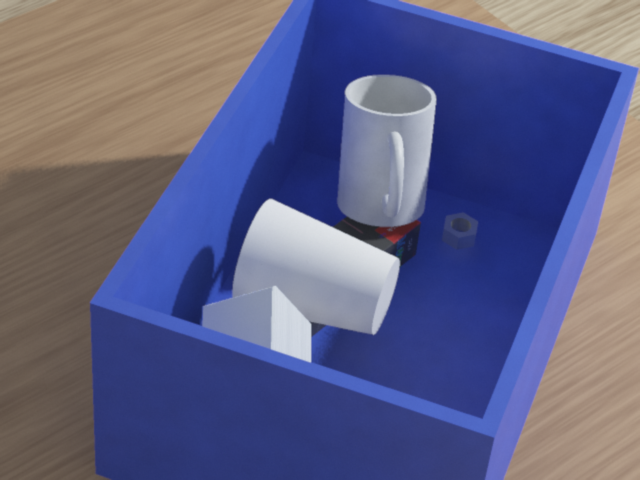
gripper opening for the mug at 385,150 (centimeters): 7
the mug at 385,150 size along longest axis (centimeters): 12
